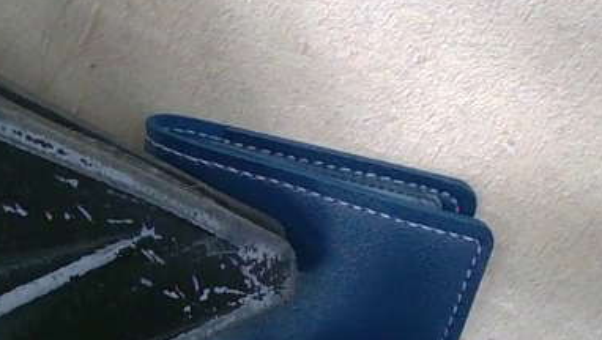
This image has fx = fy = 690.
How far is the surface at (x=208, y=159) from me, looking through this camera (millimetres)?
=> Approx. 147 mm.
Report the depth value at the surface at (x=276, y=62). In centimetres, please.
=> Approx. 15.1 cm.
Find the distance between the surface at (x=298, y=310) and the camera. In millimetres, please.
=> Approx. 150 mm.
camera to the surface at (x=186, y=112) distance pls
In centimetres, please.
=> Approx. 15.8 cm.
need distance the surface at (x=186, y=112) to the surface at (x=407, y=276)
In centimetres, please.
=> Approx. 6.2 cm.
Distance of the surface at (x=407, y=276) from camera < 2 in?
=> No.
